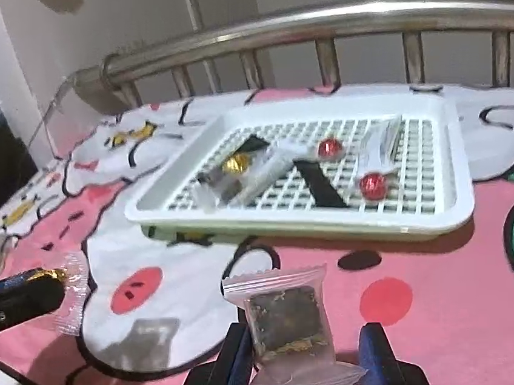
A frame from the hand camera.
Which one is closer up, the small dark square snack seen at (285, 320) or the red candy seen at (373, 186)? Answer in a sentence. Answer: It looks like the small dark square snack is nearer.
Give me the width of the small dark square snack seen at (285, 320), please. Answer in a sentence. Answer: I'd say 2.3 cm.
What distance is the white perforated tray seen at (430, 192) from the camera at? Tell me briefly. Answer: Looks like 30.6 cm.
